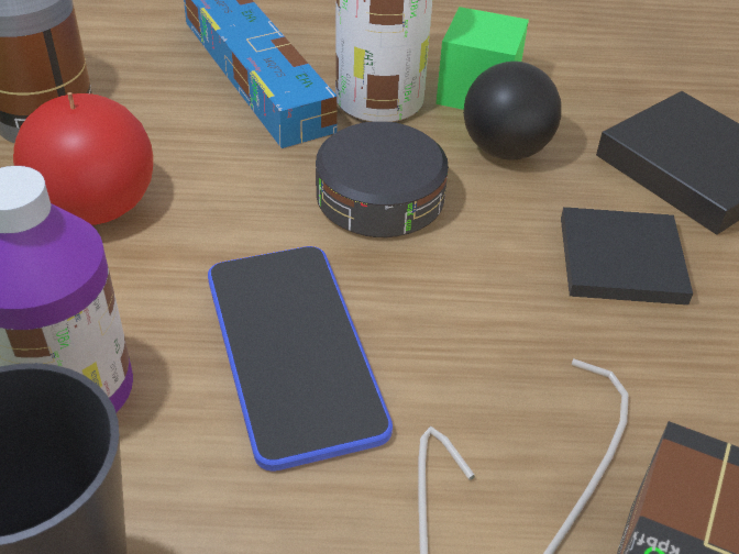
Does pixel (310, 91) fall at a range of less than 370 mm from the camera? (yes/no)
no
Depth estimate for the phone at (296, 359), please. [millimeters] Just the number.
502
What is the true 3D distance from the phone at (296, 359) to pixel (515, 41) in millimeters? Just the number.
303
Find the distance between pixel (377, 253) and the block at (476, 51). [millimeters] Just the number.
180
What is the depth value of the block at (476, 51) in millimeters? Just the number.
654
i need the depth for the box at (265, 69)
[millimeters] Just the number.
660
What's the distance to pixel (52, 175) from the camera position in millimeters? Just the number.
534
Length of the straight line joining the box at (265, 69) and pixel (371, 412) in millimeters? Just the number.
294
